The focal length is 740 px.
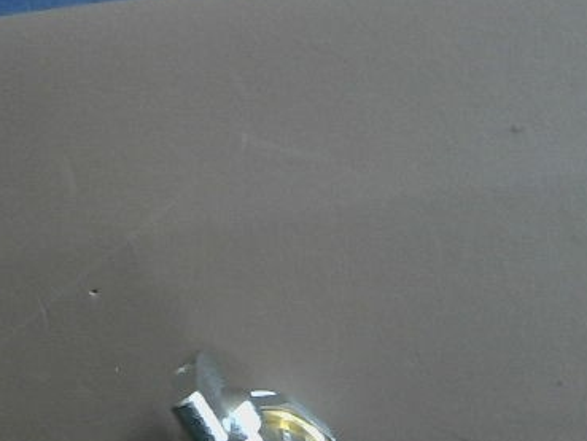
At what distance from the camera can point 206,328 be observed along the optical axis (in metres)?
0.238

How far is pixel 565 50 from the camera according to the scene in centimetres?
24.6

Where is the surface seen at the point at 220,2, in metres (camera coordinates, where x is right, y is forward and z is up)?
(-0.024, 0.237, 0.071)

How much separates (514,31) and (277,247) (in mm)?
104

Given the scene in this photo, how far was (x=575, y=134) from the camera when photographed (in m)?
0.247

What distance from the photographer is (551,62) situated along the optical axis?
24.6cm

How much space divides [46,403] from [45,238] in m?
0.053

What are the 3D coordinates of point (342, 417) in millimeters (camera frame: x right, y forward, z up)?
(15, 241, -63)

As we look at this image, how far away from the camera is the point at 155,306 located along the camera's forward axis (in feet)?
0.775

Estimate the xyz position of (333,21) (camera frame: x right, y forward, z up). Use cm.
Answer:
(1.3, 24.0, 6.5)

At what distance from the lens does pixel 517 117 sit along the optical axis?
245mm

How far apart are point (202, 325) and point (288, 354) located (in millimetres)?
29

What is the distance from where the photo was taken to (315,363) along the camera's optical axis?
24.1cm

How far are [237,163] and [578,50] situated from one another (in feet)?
0.381

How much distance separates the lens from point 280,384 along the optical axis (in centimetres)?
23.9

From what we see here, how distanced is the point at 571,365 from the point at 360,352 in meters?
0.068

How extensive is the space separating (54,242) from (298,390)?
0.300 feet

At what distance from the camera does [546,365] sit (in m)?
0.247
